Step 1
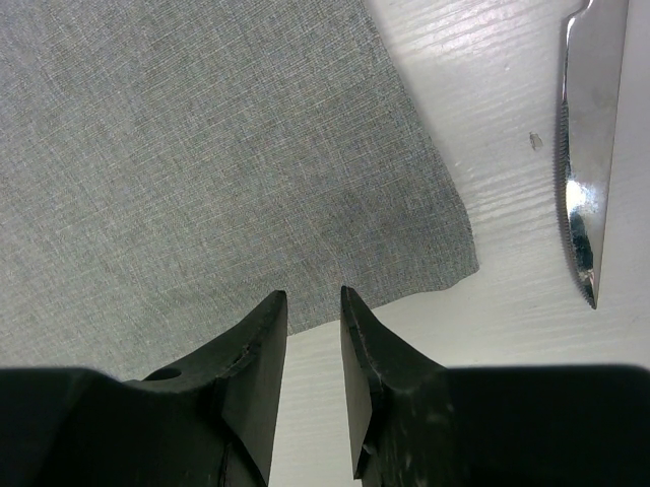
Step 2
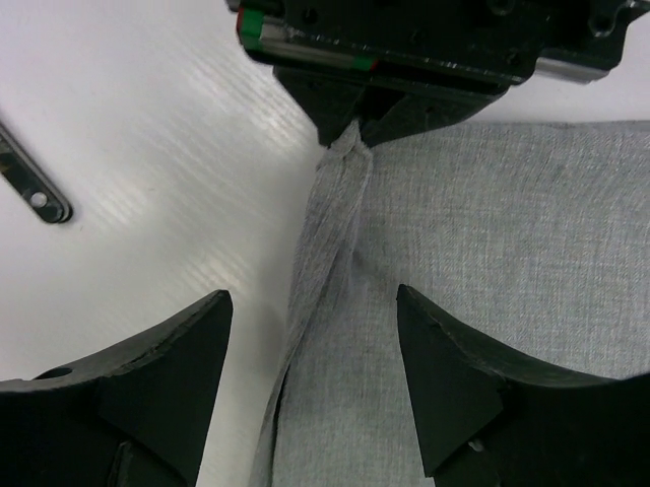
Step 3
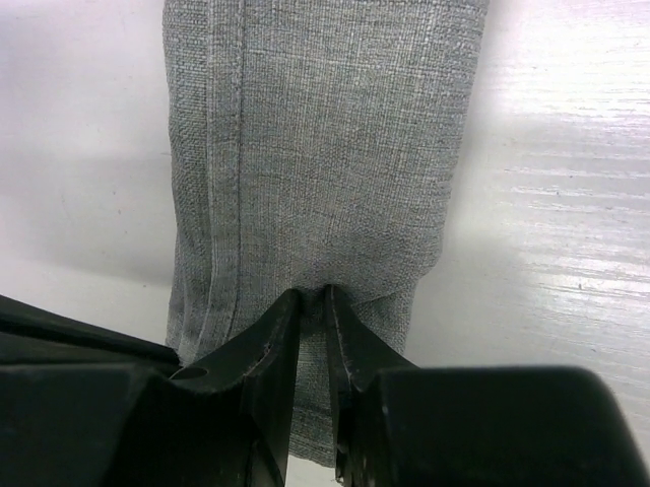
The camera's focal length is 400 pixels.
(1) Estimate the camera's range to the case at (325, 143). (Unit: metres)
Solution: From the viewpoint of this photo, the case at (325, 143) is 0.127 m away.
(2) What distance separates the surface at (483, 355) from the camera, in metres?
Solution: The estimated depth of the surface at (483, 355) from the camera is 0.142 m.
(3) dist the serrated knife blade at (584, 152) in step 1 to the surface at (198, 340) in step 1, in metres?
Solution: The serrated knife blade at (584, 152) in step 1 and the surface at (198, 340) in step 1 are 0.202 m apart.
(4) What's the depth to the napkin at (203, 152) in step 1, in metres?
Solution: In camera coordinates, the napkin at (203, 152) in step 1 has a depth of 0.182 m.
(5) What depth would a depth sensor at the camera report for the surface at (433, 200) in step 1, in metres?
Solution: The distance from the camera to the surface at (433, 200) in step 1 is 0.169 m.
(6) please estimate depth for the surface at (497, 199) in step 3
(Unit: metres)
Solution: As far as I can tell, the surface at (497, 199) in step 3 is 0.128 m from the camera.
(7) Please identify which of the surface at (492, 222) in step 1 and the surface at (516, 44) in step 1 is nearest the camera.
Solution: Of the surface at (492, 222) in step 1 and the surface at (516, 44) in step 1, nearest the camera position is the surface at (516, 44) in step 1.
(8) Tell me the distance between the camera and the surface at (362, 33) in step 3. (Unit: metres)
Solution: From where the picture was taken, the surface at (362, 33) in step 3 is about 0.117 m away.
